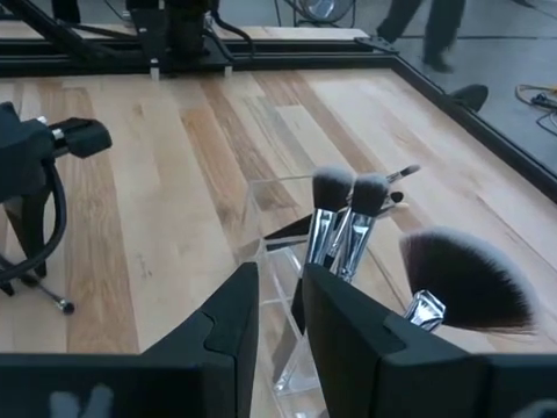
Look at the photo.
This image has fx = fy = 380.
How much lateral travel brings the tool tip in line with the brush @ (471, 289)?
From here, 9.3 cm right.
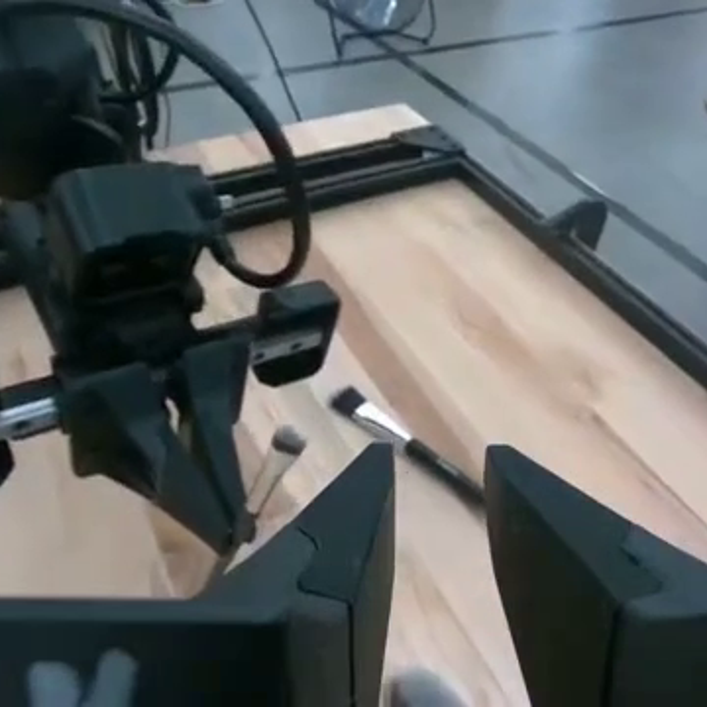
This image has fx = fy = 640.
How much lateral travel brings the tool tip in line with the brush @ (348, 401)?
From here, 3.2 cm left.
